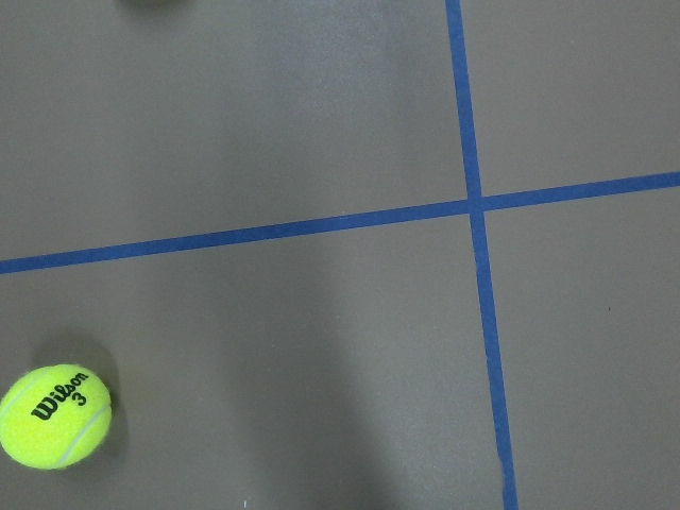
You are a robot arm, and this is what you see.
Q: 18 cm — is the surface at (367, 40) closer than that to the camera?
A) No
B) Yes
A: A
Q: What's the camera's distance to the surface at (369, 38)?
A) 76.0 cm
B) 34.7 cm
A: B
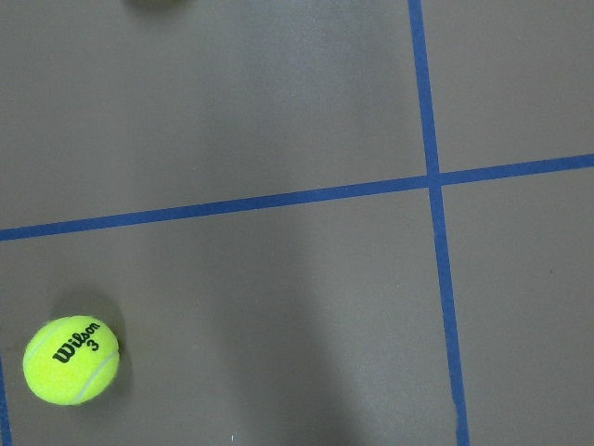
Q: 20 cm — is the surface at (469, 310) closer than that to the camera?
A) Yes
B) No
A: B
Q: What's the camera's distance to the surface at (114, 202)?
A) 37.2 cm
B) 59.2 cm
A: A
